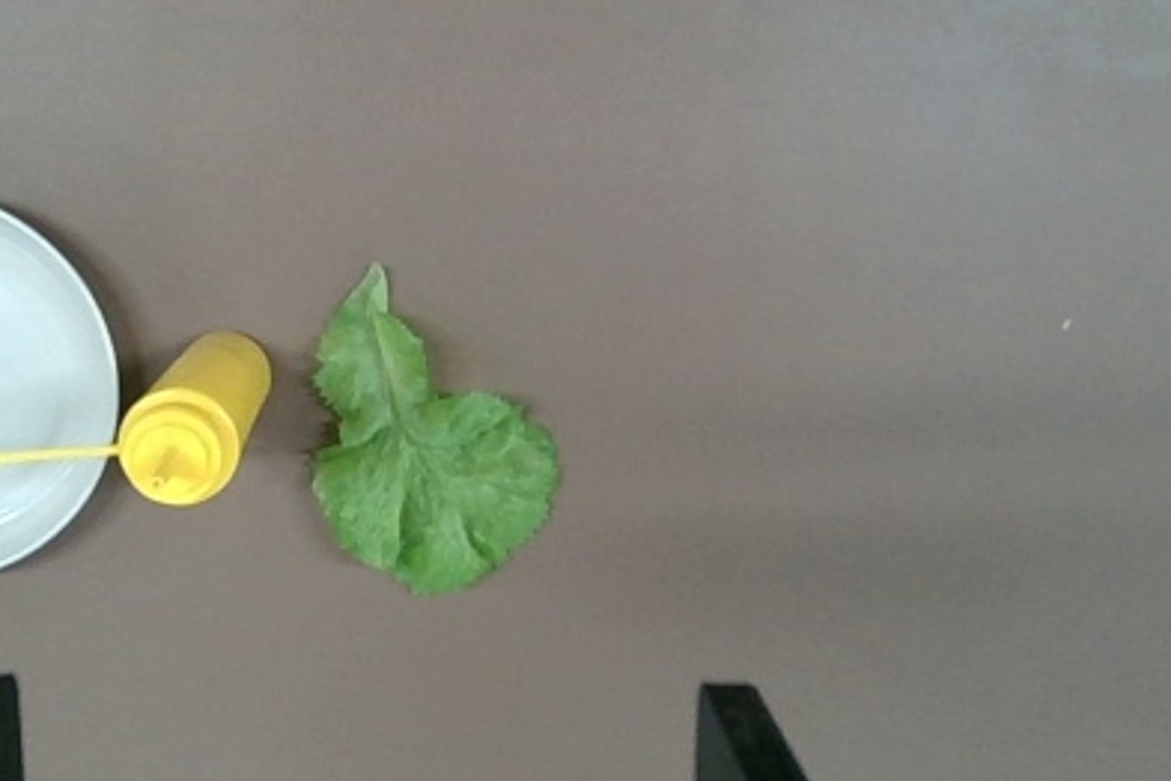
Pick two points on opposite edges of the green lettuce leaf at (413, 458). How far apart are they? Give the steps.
Actual span ≈ 14.3 cm
Edge pixels: (317, 362), (511, 556)
Span in the image = √((511 - 317)² + (556 - 362)²) = 274 px
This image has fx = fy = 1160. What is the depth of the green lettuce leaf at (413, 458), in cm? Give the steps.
Depth = focal length × actual span / span in the image = 1160 × 14.3 / 274 = 60.5 cm
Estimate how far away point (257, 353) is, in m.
0.580
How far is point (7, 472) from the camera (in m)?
0.590
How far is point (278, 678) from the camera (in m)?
0.617
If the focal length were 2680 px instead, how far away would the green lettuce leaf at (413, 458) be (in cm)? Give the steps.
Depth = focal length × actual span / span in the image = 2680 × 14.3 / 274 = 139.9 cm
